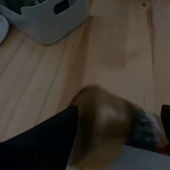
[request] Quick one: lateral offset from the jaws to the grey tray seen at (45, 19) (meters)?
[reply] 0.118 m to the left
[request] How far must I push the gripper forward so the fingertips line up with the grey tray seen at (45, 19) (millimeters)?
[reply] about 187 mm
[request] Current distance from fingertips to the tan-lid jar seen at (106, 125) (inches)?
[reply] about 0.6 in
